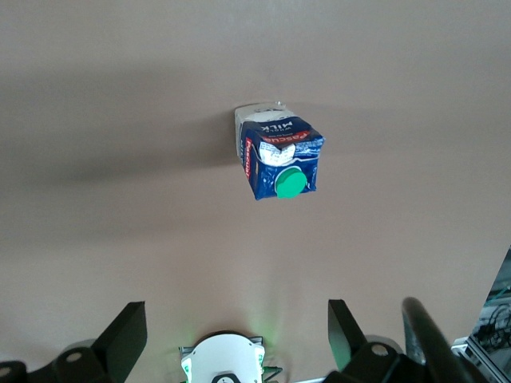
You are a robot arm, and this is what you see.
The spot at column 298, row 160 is 19.9 centimetres above the table.
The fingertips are 35.2 centimetres off the table.
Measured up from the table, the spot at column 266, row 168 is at 20.3 centimetres.
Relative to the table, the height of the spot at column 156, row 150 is 0.0 centimetres.
